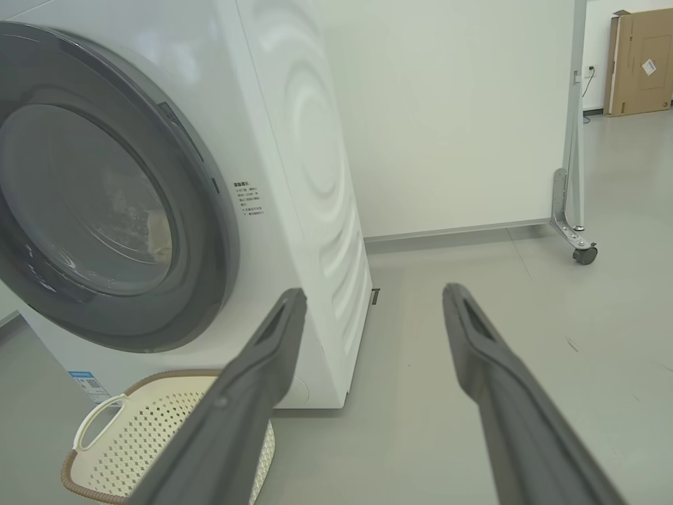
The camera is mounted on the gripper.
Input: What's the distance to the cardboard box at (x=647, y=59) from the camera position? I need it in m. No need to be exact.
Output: I'd estimate 2.32m.
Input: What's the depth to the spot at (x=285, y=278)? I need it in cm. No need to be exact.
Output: Approximately 52cm.
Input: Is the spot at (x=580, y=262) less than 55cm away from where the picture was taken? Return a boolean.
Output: false
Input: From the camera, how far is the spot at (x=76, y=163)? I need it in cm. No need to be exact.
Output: 56cm, roughly.
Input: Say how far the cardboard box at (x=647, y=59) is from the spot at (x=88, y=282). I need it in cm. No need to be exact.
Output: They're about 360cm apart.
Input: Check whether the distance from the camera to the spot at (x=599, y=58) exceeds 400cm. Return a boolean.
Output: false
